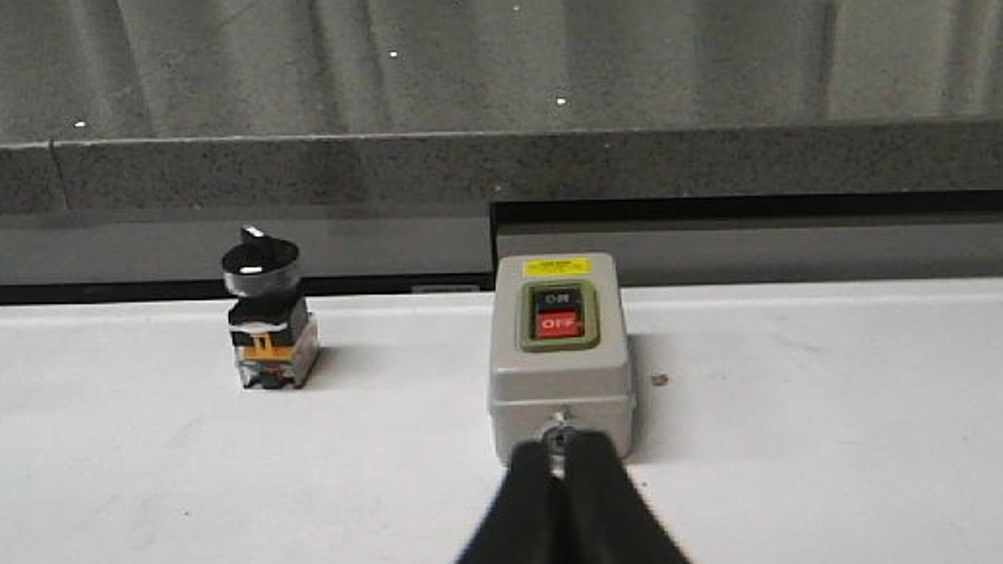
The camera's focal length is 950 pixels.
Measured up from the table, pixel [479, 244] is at 2.5 centimetres.
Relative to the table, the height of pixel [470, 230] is 3.5 centimetres.
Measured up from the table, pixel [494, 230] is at 3.4 centimetres.
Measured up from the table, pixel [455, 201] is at 5.9 centimetres.
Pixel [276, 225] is 4.3 centimetres above the table.
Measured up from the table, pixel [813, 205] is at 4.3 centimetres.
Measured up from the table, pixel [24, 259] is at 2.5 centimetres.
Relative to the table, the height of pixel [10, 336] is 0.0 centimetres.
